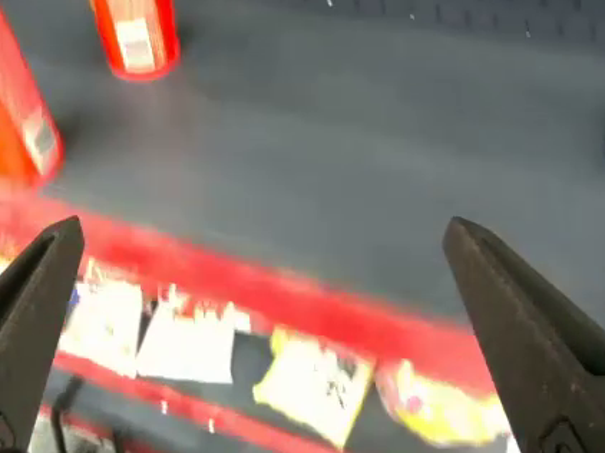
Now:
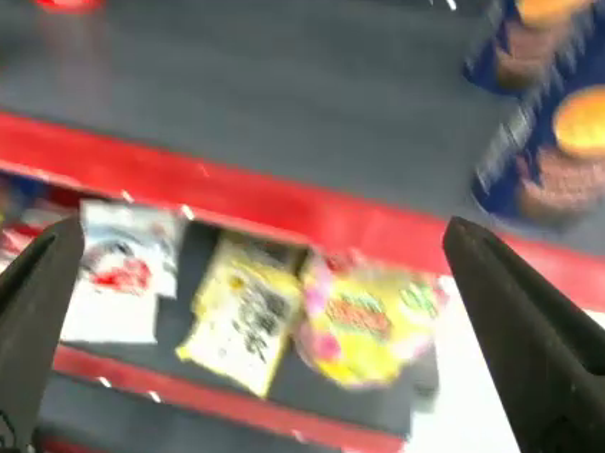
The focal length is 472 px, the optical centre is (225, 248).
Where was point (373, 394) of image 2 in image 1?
[464, 452]
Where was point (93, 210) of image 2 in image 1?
hidden
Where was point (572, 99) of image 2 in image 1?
out of view
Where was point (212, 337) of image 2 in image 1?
[288, 378]
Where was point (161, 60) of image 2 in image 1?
[240, 140]
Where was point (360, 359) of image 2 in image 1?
[450, 418]
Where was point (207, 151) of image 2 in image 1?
[289, 269]
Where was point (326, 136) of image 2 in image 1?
[429, 246]
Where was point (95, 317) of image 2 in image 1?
[171, 352]
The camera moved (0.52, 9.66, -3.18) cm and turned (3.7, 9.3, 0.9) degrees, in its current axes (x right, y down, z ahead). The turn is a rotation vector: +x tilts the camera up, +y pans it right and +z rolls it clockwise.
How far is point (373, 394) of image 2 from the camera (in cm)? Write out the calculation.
In image 1: (464, 452)
Lens distortion: small
Corrected for the turn = (464, 452) rotated by (-3.7, -9.3, -0.9) degrees = (383, 471)
Parallax in y = 471 - 394 = 77 px
Pixels from centre = 471 - 248 = 223 px
Depth = (focal length × move down - pixels from centre × move ahead) / parallax = (472 × 9.66 - 223 × (-3.18)) / 77 = (4559.52 - (-709.14)) / 77 = 5268.66 / 77 = 68.4 cm
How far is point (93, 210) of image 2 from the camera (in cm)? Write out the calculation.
In image 1: hidden, so can't triangulate
Estimated depth ≈ 74.8 cm
